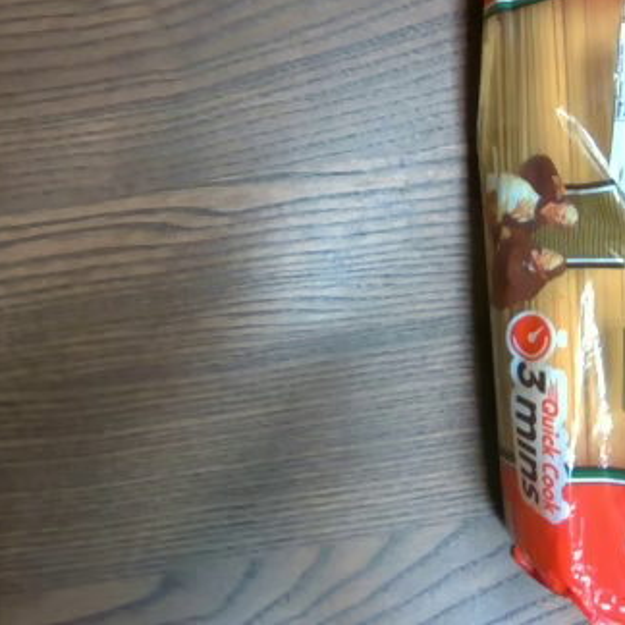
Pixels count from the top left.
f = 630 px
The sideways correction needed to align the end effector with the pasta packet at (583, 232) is 10.5 centimeters right.
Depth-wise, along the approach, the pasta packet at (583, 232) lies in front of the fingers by 13.8 centimeters.
